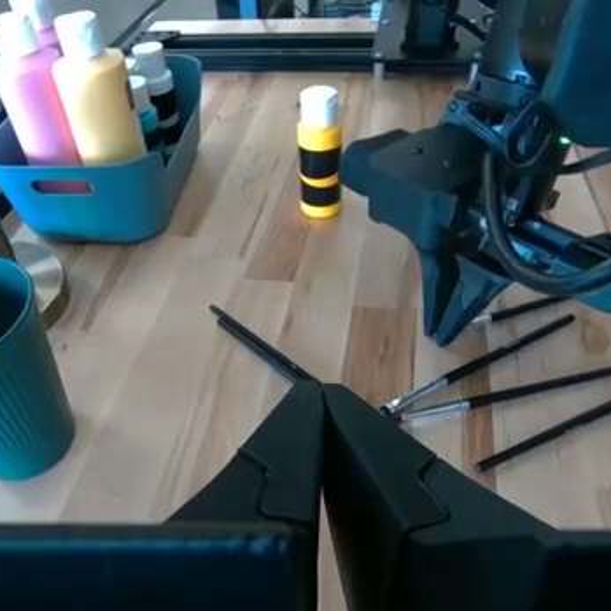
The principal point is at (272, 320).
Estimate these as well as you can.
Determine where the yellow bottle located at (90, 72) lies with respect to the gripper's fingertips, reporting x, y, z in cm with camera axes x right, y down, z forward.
(-13.1, -18.4, 26.6)
